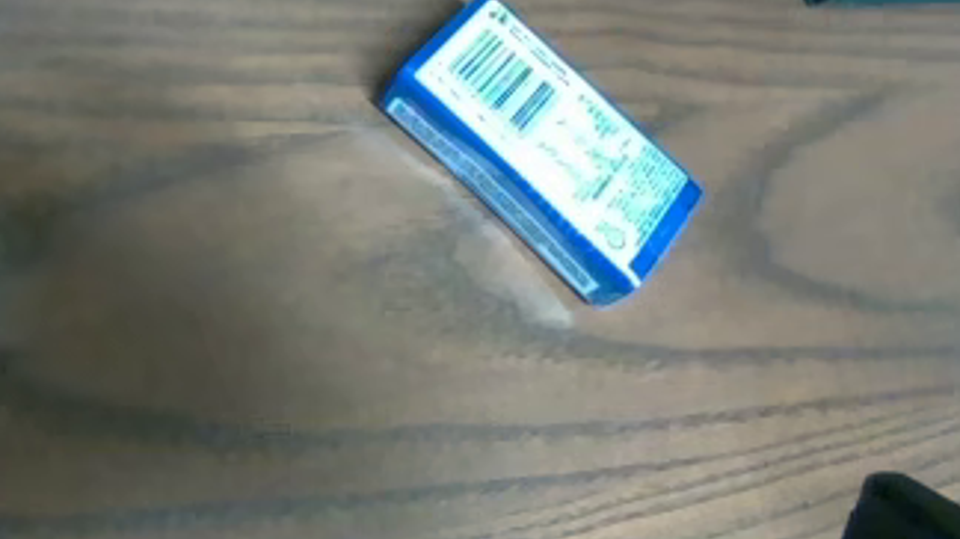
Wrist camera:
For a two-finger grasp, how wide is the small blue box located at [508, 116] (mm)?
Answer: 39
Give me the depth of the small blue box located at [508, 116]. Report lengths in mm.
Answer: 230
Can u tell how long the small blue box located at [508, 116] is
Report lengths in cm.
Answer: 7.5
